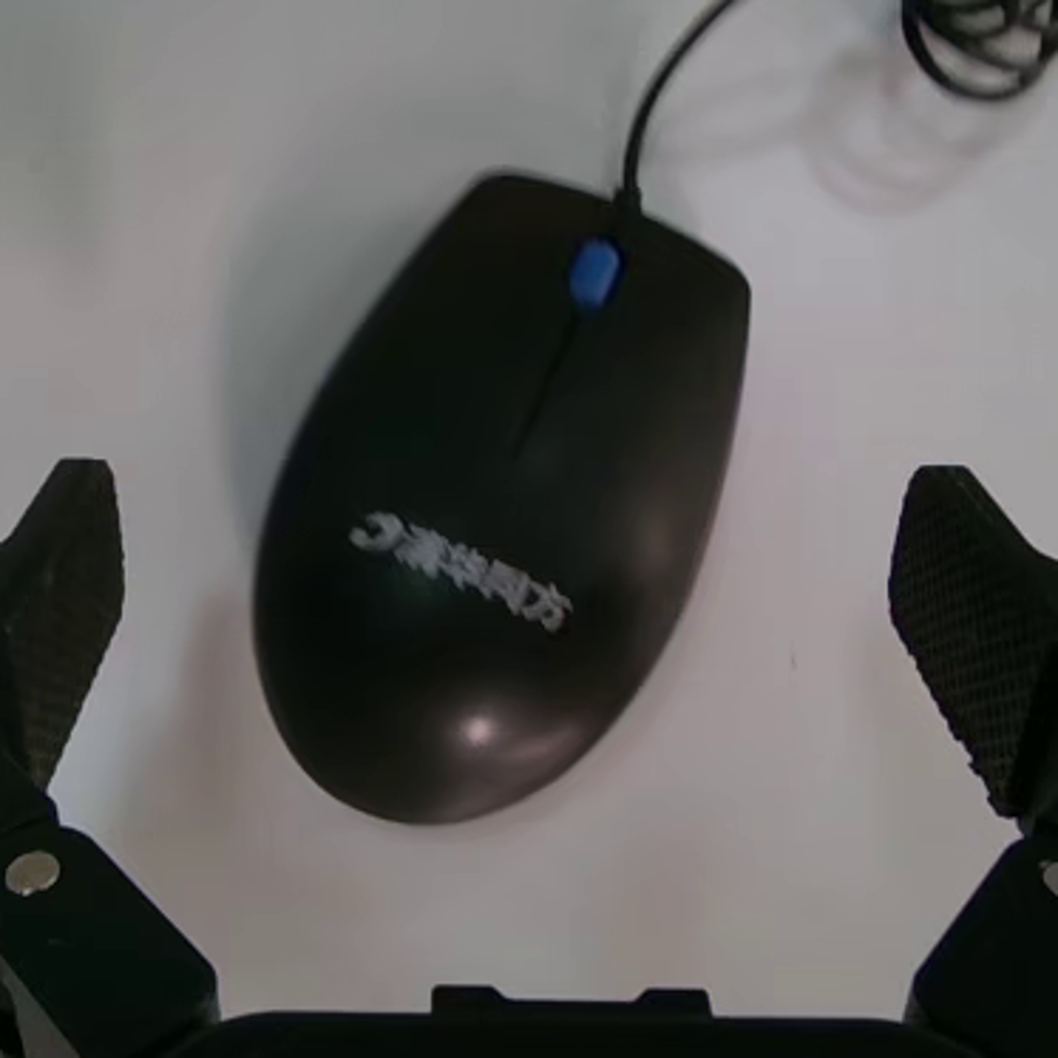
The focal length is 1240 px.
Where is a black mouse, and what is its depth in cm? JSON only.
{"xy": [506, 469], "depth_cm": 16.1}
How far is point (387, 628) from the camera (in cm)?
15.3
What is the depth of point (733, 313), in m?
0.188
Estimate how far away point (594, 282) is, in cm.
18.1
